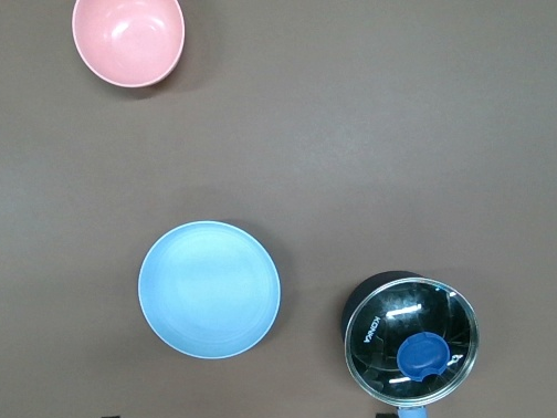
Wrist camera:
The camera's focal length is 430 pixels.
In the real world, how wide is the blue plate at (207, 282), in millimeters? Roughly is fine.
~196 millimetres.
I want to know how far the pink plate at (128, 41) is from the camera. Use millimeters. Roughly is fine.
~537 millimetres.
